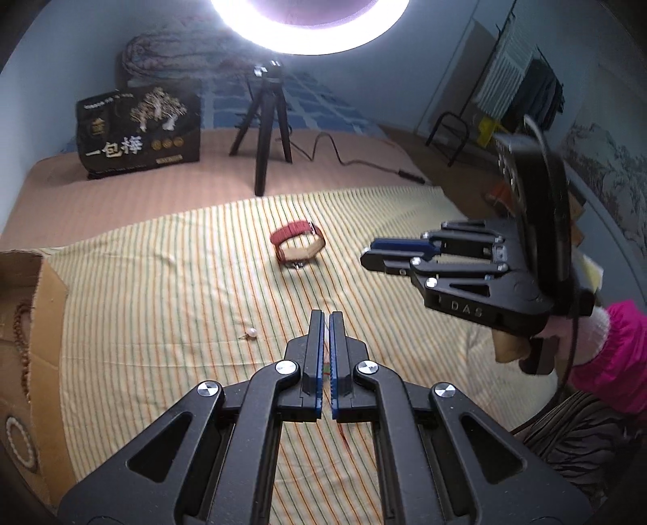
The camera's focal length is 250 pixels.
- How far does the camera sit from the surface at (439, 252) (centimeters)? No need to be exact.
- 19 centimeters.
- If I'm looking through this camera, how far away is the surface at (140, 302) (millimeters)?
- 204 millimeters.
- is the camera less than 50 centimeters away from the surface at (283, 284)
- Yes.
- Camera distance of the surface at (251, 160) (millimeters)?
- 419 millimeters.
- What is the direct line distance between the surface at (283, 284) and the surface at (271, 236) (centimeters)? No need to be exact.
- 5 centimeters.
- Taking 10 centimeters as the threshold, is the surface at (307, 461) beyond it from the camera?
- Yes.
